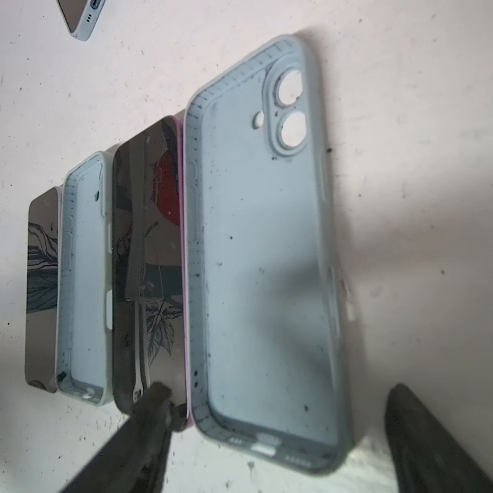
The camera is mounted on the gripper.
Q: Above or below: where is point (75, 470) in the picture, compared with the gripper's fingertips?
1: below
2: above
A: 1
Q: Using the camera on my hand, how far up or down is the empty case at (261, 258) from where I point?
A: 15 millimeters up.
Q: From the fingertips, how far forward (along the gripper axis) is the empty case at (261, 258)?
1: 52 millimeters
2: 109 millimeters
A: 1
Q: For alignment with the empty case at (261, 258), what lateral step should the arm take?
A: 7 millimeters to the left.
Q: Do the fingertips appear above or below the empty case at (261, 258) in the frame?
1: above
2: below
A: 2
